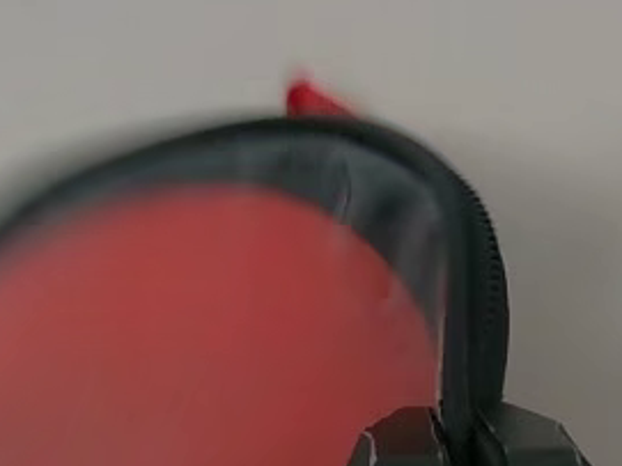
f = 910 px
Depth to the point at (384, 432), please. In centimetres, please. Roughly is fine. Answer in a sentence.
Seen from the camera, the point at (384, 432) lies at a depth of 8 cm.
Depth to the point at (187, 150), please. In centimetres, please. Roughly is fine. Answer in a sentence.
Seen from the camera, the point at (187, 150) lies at a depth of 17 cm.
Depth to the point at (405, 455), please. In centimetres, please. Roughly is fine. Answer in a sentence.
Seen from the camera, the point at (405, 455) lies at a depth of 8 cm.
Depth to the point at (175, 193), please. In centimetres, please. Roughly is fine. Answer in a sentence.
Seen from the camera, the point at (175, 193) lies at a depth of 16 cm.
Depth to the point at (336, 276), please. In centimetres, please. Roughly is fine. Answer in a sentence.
Seen from the camera, the point at (336, 276) lies at a depth of 13 cm.
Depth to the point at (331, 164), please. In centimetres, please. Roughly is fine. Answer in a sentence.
Seen from the camera, the point at (331, 164) lies at a depth of 14 cm.
